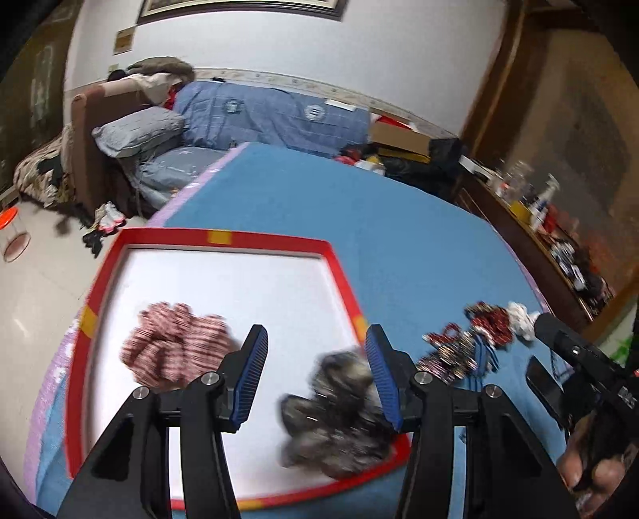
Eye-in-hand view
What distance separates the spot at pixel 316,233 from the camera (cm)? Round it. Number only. 38
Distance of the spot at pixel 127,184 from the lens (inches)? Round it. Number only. 45
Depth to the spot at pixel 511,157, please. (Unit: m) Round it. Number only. 1.04
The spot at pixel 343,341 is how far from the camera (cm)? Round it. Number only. 24
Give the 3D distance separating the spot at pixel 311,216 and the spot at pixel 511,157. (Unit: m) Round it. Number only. 1.48
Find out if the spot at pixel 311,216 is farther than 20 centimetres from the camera Yes.
